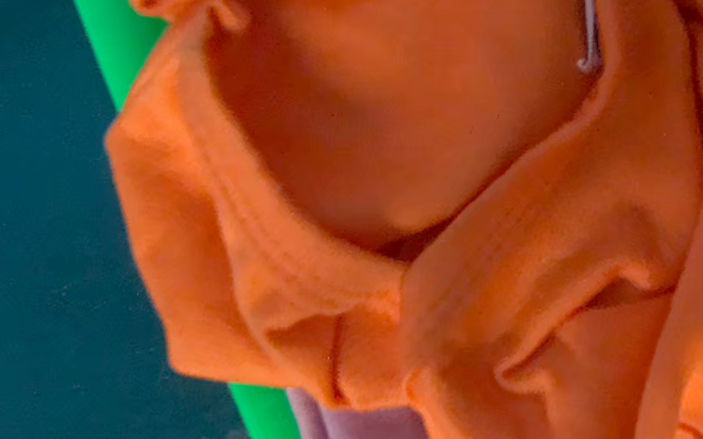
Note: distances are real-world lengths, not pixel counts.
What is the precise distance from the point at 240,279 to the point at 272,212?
0.018 m

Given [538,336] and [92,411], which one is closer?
[538,336]

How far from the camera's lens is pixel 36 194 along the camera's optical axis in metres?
0.320

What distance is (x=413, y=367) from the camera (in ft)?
0.365

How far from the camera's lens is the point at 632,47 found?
3.69 inches

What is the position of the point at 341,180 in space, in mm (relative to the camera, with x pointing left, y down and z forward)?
(1, -7, 114)

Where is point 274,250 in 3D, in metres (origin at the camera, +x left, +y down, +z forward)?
(0.012, 0.005, 0.116)

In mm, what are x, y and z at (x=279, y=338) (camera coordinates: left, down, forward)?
(12, 21, 125)

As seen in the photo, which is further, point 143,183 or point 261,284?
point 143,183

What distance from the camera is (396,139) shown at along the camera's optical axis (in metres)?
0.111

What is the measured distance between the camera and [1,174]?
32.6 centimetres

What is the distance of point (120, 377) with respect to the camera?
0.311 m

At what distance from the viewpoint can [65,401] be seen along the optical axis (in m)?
0.322

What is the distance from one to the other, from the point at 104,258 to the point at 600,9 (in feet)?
0.878

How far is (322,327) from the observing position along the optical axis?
0.404ft

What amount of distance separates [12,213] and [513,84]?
0.938 feet

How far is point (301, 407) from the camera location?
15.4 centimetres

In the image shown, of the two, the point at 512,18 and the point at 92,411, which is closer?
the point at 512,18

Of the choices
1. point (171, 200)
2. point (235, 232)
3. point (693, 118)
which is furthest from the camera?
point (171, 200)

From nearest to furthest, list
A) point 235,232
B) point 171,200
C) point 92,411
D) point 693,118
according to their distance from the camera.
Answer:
1. point 693,118
2. point 235,232
3. point 171,200
4. point 92,411

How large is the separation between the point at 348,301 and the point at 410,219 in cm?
1.9

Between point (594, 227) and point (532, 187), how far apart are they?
14 mm

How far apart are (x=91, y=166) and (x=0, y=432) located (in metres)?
0.124
